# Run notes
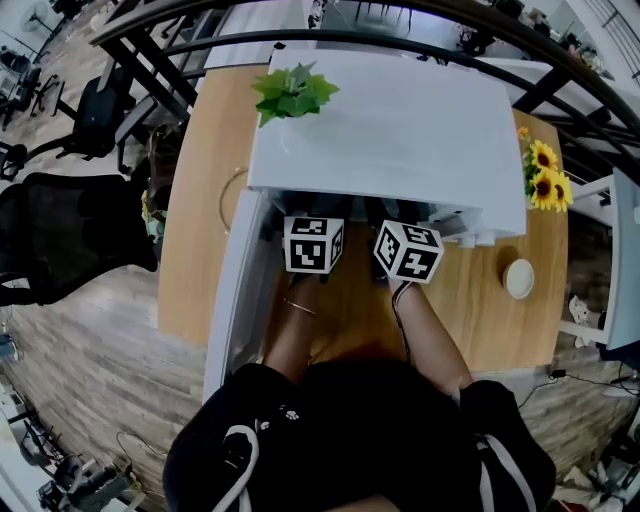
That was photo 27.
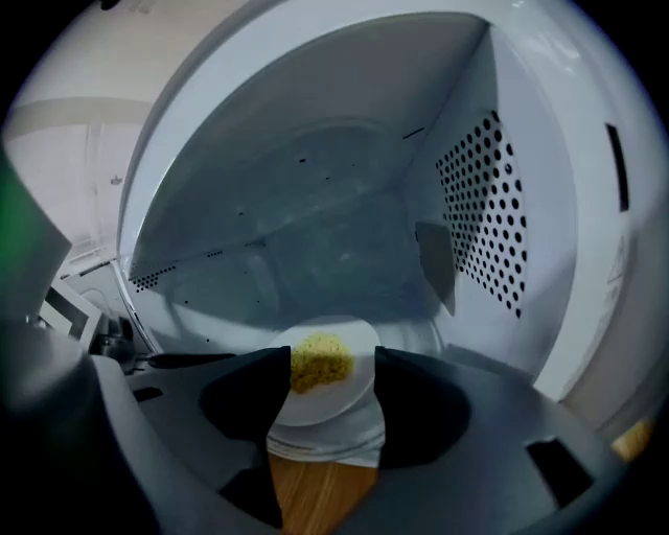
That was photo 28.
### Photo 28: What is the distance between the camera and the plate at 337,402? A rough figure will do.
The camera is 11 centimetres from the plate at 337,402.

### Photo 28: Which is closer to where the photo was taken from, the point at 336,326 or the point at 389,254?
That would be the point at 336,326.

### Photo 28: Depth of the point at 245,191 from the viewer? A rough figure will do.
The depth is 13 centimetres.

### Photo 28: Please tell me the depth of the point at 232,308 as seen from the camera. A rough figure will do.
Its depth is about 25 centimetres.

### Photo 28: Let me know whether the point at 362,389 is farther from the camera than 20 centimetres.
No

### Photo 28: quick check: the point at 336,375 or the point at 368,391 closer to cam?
The closer one is the point at 368,391.

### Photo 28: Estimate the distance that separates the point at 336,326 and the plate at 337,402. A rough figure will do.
Somewhere around 10 centimetres.

